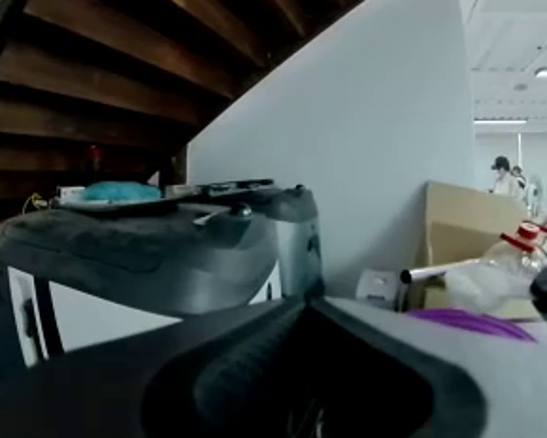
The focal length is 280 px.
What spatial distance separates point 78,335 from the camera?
382 millimetres

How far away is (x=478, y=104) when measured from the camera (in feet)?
12.181

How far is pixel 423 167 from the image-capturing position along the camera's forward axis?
1.331 metres

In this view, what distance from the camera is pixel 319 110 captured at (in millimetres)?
1431

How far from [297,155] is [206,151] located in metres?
0.589

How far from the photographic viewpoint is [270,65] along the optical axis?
143.2 centimetres

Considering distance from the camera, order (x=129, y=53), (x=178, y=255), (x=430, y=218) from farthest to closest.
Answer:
(x=430, y=218), (x=129, y=53), (x=178, y=255)

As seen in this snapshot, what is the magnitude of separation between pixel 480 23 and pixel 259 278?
2.866 meters

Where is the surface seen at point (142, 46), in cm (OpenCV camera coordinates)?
(-53.7, -65.0, 94.3)

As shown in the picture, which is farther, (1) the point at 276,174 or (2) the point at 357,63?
(1) the point at 276,174

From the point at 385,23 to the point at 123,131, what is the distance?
154.8cm

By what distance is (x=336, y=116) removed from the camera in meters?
1.410

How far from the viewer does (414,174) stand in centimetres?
135.4

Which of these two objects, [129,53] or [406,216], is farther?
[406,216]

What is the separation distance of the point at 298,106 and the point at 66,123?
1168 mm

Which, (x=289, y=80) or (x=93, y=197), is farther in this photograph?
(x=289, y=80)

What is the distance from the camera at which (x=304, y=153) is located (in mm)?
1514

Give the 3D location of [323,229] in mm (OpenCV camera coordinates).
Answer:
(273, 61, 1564)

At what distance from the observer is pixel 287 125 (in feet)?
4.950

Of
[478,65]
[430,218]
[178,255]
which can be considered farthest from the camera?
[478,65]

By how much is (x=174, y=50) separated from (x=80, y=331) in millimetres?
1151

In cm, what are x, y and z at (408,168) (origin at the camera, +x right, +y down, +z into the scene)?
(69.9, -24.3, 135.7)

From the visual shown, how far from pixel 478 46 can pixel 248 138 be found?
2.767 m
